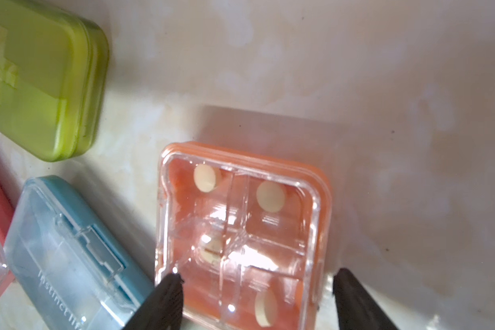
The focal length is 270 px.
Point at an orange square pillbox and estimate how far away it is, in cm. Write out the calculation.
Location: (240, 236)
Edge pixels: (157, 239), (324, 270)
Size in the image = √((324 − 157)² + (270 − 239)²) = 170 px
Actual size ≈ 6.9 cm
Distance = focal length × actual size / size in the image = 270 × 6.9 / 170 = 11.0 cm
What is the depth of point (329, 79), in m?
0.102
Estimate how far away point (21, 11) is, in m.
0.135
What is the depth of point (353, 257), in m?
0.106
